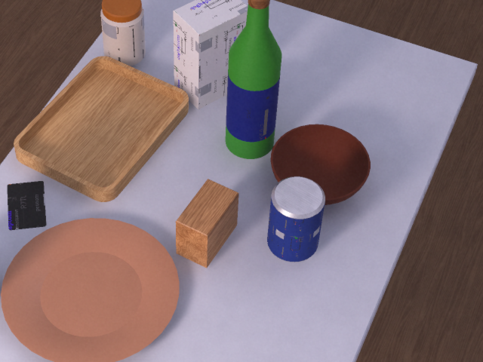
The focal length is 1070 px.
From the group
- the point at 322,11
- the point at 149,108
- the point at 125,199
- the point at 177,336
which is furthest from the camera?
the point at 322,11

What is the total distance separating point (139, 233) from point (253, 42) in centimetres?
31.5

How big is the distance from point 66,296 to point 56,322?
0.04 metres

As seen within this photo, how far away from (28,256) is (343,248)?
1.468 feet

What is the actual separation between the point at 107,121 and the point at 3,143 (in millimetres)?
863

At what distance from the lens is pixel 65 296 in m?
1.47

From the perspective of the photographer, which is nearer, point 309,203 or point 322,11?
point 309,203

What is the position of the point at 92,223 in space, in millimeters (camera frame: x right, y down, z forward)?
(-214, 61, 1535)

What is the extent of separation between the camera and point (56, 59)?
2.65 m

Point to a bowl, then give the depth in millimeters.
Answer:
[322,160], 1641 millimeters

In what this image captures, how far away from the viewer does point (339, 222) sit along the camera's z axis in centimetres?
157.1

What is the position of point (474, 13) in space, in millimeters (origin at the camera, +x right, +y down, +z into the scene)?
(615, -444, 2822)

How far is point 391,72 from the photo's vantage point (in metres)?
1.78

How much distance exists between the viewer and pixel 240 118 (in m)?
1.58

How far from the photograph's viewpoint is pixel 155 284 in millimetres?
1478

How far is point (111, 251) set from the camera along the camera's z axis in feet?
4.97

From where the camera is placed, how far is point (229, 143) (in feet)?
5.39

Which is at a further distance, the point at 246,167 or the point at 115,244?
the point at 246,167

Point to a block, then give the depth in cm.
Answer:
(207,222), 146.4 cm
